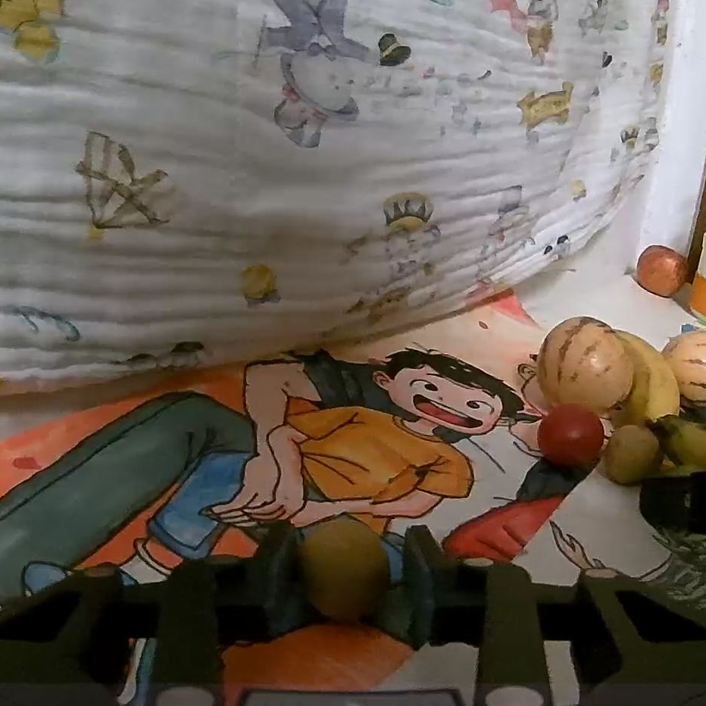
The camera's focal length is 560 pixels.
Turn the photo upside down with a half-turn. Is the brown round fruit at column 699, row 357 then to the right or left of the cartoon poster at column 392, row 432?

left

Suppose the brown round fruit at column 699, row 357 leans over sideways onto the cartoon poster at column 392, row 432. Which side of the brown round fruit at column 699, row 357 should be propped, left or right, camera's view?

left

